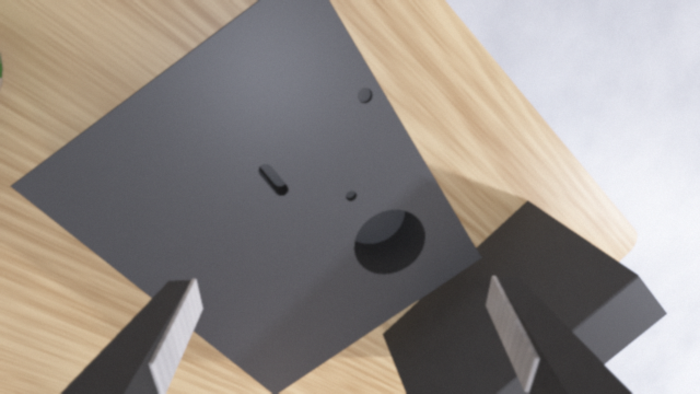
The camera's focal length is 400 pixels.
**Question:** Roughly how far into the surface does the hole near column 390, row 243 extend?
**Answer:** 4 cm

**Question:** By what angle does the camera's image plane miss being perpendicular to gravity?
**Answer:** 27°

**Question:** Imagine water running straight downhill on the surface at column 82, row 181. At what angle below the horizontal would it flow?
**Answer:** 0°

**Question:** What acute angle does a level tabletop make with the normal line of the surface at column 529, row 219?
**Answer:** 0°

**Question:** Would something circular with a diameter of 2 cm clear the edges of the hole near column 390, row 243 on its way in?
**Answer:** Yes

